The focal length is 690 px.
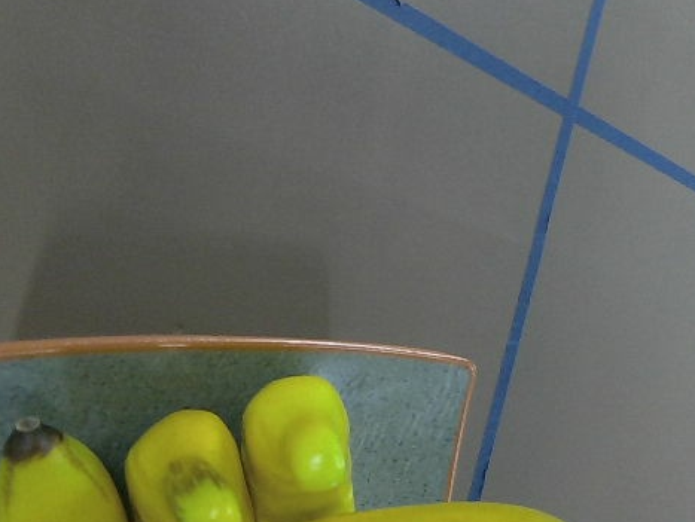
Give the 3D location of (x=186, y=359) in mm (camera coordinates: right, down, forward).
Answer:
(-51, 31, 223)

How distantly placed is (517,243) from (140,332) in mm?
213

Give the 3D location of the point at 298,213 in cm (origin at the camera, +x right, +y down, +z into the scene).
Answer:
(-2.1, -2.1, 30.4)

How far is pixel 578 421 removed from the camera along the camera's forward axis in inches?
17.33

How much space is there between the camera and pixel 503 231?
1.240 feet

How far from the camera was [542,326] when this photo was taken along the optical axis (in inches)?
16.05

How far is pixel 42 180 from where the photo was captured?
24.6 centimetres

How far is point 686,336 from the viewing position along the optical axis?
50.1 centimetres

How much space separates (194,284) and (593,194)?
256 millimetres

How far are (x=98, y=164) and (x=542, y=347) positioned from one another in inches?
10.75

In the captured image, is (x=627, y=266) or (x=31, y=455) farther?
(x=627, y=266)

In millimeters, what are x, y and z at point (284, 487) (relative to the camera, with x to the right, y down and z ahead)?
(-18, 67, 204)

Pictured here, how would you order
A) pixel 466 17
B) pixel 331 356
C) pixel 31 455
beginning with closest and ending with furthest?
1. pixel 31 455
2. pixel 331 356
3. pixel 466 17

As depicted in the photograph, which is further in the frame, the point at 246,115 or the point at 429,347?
the point at 429,347

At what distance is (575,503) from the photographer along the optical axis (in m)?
0.45

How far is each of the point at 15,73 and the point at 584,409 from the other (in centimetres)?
37.1

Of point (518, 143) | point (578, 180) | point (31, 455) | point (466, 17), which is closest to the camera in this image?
point (31, 455)

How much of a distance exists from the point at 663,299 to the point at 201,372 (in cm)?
36.6

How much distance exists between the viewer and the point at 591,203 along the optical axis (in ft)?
1.37

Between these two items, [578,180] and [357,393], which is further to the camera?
[578,180]

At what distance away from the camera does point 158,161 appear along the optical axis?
267 millimetres

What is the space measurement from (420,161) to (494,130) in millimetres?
54

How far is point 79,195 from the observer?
0.831 feet
